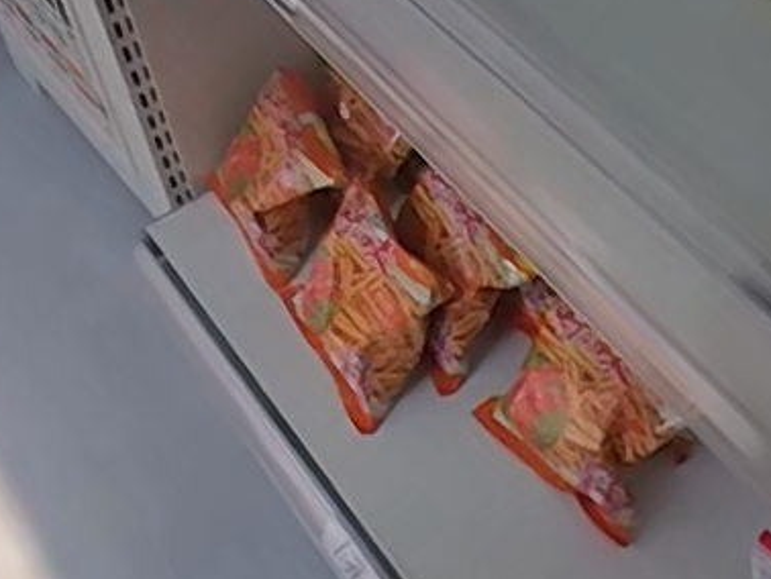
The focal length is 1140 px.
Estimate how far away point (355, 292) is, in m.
0.813
